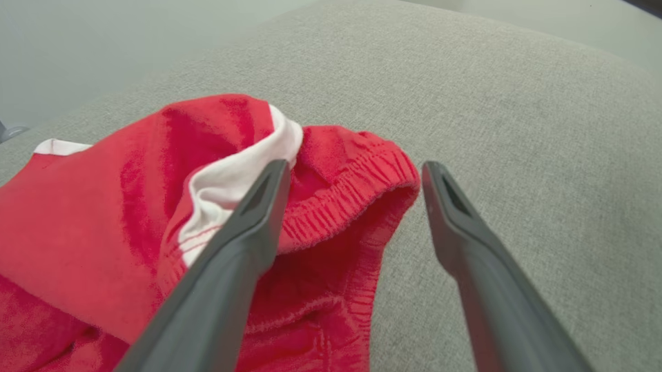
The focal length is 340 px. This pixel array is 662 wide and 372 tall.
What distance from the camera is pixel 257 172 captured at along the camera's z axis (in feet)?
0.391

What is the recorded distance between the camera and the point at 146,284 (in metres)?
0.116

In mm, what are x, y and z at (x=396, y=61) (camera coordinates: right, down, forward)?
(67, -127, 328)

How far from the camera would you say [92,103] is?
29.1cm

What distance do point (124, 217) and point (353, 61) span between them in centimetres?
26.4

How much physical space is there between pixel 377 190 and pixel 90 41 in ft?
1.974

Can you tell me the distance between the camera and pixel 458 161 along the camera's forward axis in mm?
229

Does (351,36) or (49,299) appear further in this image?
(351,36)

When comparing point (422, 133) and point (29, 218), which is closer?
point (29, 218)

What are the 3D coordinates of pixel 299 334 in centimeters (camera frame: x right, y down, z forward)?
(-1.2, 5.6, 13.4)

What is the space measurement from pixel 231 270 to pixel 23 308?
111mm

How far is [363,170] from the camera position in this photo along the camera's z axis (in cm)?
12.0

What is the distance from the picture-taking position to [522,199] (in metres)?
0.210

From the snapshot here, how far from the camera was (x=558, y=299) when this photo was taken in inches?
6.72

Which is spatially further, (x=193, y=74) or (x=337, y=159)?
(x=193, y=74)

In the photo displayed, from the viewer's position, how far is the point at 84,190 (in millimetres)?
131

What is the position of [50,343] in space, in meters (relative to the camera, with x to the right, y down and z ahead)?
(-0.105, 0.059, 0.131)

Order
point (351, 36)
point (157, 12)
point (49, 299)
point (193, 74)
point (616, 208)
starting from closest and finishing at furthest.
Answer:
1. point (49, 299)
2. point (616, 208)
3. point (193, 74)
4. point (351, 36)
5. point (157, 12)

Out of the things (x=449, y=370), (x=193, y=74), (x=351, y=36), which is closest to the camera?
(x=449, y=370)

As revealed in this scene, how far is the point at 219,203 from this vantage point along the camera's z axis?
11.3 cm

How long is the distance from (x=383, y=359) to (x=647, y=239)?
188 mm

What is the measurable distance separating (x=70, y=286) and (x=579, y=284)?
230 mm

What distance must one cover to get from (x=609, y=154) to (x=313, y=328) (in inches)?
10.17
